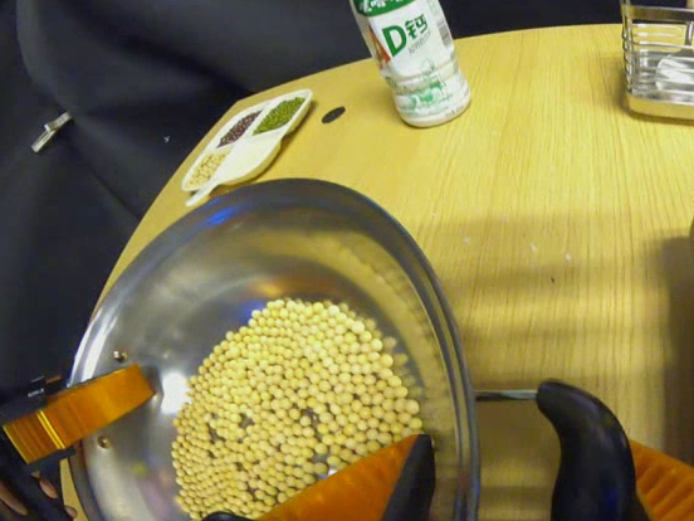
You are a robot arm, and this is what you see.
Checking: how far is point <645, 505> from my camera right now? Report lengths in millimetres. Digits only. 64
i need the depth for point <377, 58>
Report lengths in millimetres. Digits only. 289
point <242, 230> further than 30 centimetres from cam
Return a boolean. False
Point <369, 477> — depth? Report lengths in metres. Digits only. 0.110
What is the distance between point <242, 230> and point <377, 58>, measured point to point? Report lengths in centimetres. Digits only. 18.7
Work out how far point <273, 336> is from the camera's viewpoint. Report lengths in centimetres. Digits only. 24.1
